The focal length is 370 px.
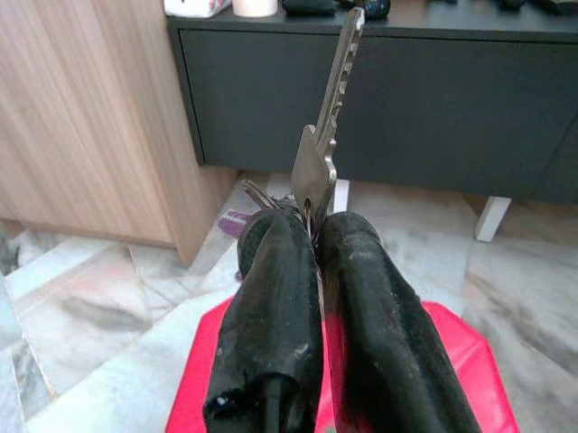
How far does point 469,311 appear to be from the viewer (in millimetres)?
813

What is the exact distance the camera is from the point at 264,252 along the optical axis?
7.1 cm

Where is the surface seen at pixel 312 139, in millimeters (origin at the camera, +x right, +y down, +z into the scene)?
(7, -19, 97)

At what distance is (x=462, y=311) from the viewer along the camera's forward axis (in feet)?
2.668

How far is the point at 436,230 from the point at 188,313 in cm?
68.4

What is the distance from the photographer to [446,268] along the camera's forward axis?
2.961 ft

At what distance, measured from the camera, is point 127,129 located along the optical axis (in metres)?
0.683

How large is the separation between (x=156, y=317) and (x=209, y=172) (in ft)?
1.274

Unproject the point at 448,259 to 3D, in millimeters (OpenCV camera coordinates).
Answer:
(409, 128, 921)

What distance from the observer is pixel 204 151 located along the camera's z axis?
87.9 cm

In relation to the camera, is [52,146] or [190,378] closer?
[190,378]

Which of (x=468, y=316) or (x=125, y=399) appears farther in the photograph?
(x=468, y=316)

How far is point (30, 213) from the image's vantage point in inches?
36.51

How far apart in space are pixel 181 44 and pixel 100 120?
8.46 inches

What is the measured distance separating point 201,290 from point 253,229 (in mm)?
836

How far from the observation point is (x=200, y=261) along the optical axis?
94.9cm

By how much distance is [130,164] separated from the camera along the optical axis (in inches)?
29.16

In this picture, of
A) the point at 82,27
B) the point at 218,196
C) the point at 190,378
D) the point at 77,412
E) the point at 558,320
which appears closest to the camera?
the point at 190,378

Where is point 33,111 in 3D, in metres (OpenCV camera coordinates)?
(-0.490, -0.188, 0.705)

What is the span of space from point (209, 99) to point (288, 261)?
78.0 cm

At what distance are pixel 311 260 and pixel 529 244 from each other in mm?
1089

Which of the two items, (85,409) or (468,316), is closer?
(85,409)

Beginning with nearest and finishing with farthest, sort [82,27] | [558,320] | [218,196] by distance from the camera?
1. [82,27]
2. [558,320]
3. [218,196]
